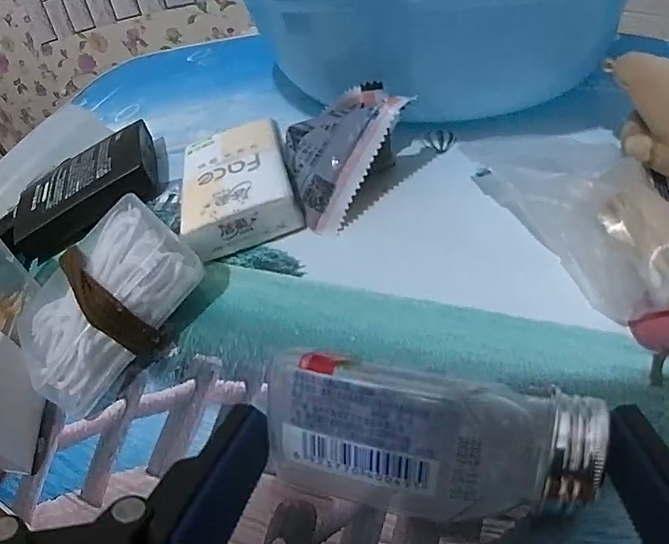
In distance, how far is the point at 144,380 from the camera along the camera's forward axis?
169mm

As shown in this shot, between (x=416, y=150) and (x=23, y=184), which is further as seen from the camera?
(x=23, y=184)

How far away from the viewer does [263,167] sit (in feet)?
0.632

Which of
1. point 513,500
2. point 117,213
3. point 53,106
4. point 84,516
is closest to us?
point 513,500

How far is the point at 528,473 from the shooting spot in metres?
0.092

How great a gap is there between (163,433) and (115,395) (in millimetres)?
30

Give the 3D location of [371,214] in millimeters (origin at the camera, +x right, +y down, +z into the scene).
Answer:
(15, -23, 193)

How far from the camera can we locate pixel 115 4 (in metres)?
0.850

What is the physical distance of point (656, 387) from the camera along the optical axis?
120mm

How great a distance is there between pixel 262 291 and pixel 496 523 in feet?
0.375

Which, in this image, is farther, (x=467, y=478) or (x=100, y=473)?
(x=100, y=473)

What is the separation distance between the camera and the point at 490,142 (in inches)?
8.09

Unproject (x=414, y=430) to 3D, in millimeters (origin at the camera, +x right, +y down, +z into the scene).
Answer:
(17, 34, 101)

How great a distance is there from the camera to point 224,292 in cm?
18.6

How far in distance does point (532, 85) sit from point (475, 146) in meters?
0.038

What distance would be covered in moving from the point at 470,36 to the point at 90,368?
18.3 cm

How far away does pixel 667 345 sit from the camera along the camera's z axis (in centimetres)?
12.7

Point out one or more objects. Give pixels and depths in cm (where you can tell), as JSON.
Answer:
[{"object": "clear bottle", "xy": [434, 443]}, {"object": "blue basin", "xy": [442, 4], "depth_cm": 14.8}, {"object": "counter", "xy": [521, 313], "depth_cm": 14.9}, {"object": "snack packet", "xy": [347, 146], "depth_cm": 18.4}]
